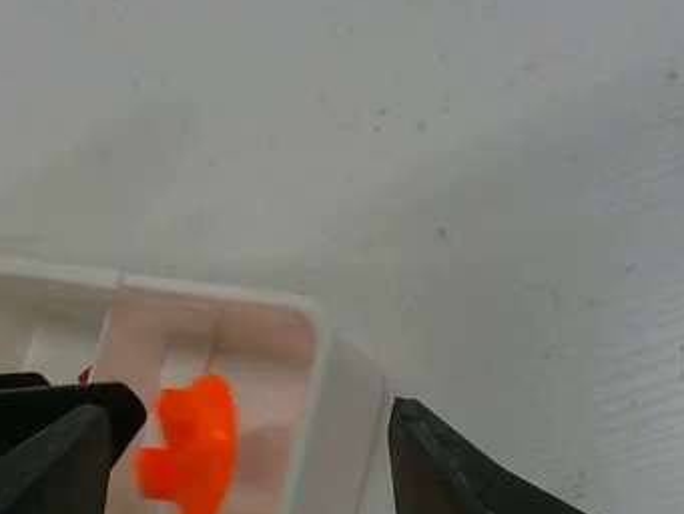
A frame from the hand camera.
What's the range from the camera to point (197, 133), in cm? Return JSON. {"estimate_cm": 36.0}
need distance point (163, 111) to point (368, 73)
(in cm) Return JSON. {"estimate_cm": 10.8}
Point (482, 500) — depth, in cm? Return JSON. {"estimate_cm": 9.3}
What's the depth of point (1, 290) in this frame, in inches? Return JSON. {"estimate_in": 13.3}
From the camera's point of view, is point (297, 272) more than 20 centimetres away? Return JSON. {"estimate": true}
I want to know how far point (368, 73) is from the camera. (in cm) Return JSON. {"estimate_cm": 32.4}
